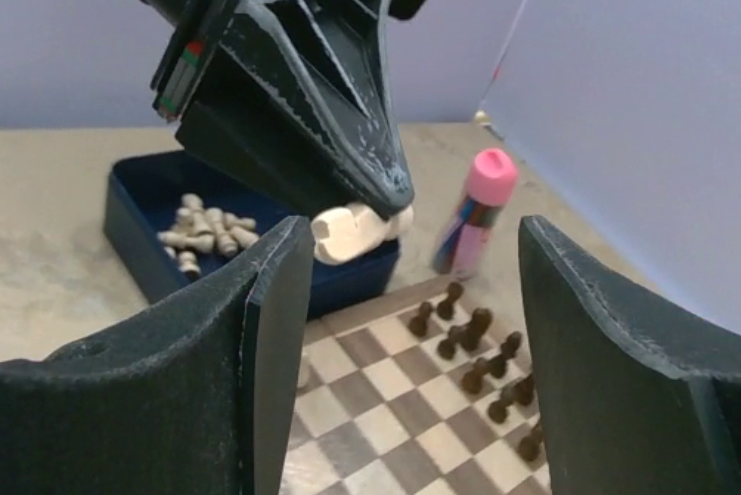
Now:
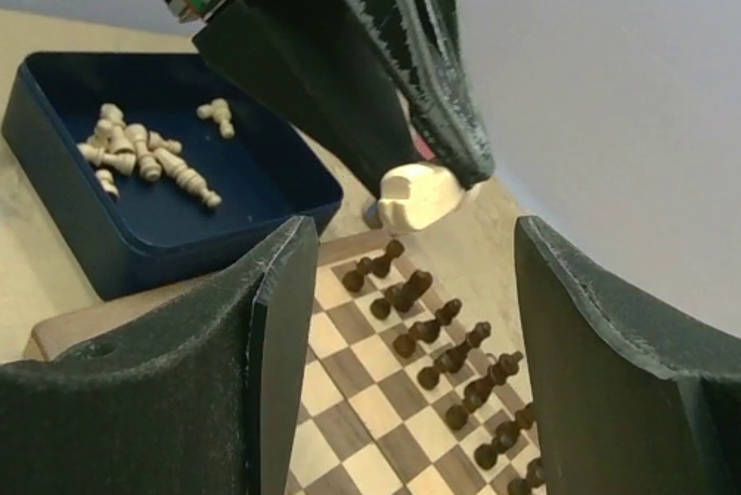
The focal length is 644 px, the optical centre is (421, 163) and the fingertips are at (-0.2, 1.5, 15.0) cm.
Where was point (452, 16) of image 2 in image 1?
[379, 74]
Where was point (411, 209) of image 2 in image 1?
[332, 245]
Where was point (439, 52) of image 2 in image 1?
[359, 110]
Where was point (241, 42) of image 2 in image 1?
[207, 133]
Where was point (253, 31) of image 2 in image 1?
[211, 124]
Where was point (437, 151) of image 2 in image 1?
[359, 194]
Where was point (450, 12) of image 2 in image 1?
[377, 71]
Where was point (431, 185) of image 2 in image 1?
[352, 222]
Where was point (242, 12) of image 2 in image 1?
[201, 110]
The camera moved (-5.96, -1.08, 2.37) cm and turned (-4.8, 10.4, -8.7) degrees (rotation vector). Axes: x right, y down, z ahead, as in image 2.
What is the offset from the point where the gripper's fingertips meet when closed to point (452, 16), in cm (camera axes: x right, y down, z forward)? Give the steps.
In image 1: (379, 74)
Lens distortion: small
Corrected for the turn = (379, 74) rotated by (4.8, -10.4, 8.7) degrees = (277, 0)
Disparity in x = 277 - 452 = -175 px
Pixels from centre = 277 - 421 = -144 px
Depth = (focal length * move right - pixels from centre * move ahead) / disparity = (644 * (-5.96) - (-144) * 2.37) / (-175) = (-3838.24 - (-341.28)) / (-175) = -3496.96 / (-175) = 20.0 cm
Right of the camera = (x - centre x) * depth / focal length = (452 - 421) * 20.0 / 644 = 1.0 cm
Down from the camera = (y - centre y) * depth / focal length = (16 - 163) * 20.0 / 644 = -4.6 cm
From the fingertips = (right, down, depth) - fingertips = (1.0, -4.6, 20.0) - (-0.2, 1.5, 15.0) = (1.2, -6.1, 5.0) cm
Between the fingers? no
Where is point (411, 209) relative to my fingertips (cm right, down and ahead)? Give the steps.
In image 1: (332, 245)
Lens distortion: small
Corrected for the turn = (332, 245) rotated by (4.8, -10.4, 8.7) degrees = (202, 169)
Disparity in x = 202 - 411 = -209 px
Pixels from centre = 202 - 421 = -219 px
Depth = (focal length * move right - pixels from centre * move ahead) / disparity = (644 * (-5.96) - (-219) * 2.37) / (-209) = (-3838.24 - (-519.03)) / (-209) = -3319.21 / (-209) = 15.9 cm
Right of the camera = (x - centre x) * depth / focal length = (411 - 421) * 15.9 / 644 = -0.2 cm
Down from the camera = (y - centre y) * depth / focal length = (209 - 163) * 15.9 / 644 = 1.1 cm
From the fingertips = (right, down, depth) - fingertips = (-0.2, 1.1, 15.9) - (-0.2, 1.5, 15.0) = (0.0, -0.4, 0.9) cm
Between the fingers? maybe
